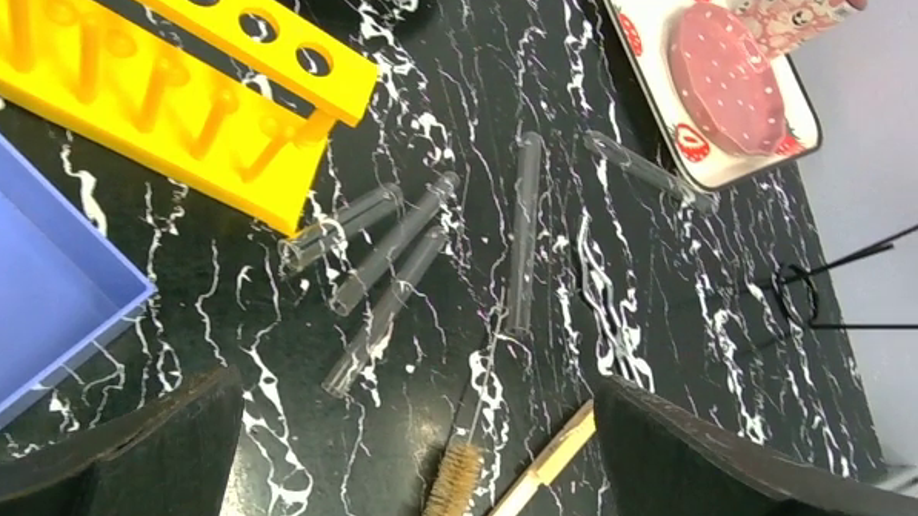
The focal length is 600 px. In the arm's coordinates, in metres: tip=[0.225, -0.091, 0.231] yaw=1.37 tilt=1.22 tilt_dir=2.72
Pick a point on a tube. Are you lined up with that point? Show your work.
Tube: at (389, 306)
Going straight down, the gripper lands at: (217, 440)
Error right in the image ≈ 0.105 m
Error up in the image ≈ 0.096 m
Image right, in the arm's axes = (cos(yaw), sin(yaw)) = (cos(1.37), sin(1.37)) = (0.199, 0.980)
Image up, in the arm's axes = (-sin(yaw), cos(yaw)) = (-0.980, 0.199)
Move = error right × image right + error up × image up = 0.105 × (0.199, 0.980) + 0.096 × (-0.980, 0.199) = (-0.073, 0.122) m
Target = tip + move = (0.225, -0.091) + (-0.073, 0.122) = (0.152, 0.031) m
Length of the move = √((-0.073)² + 0.122²) = 0.142 m
Lined up (within 0.02 m)? 0.142 ≥ 0.02, so no
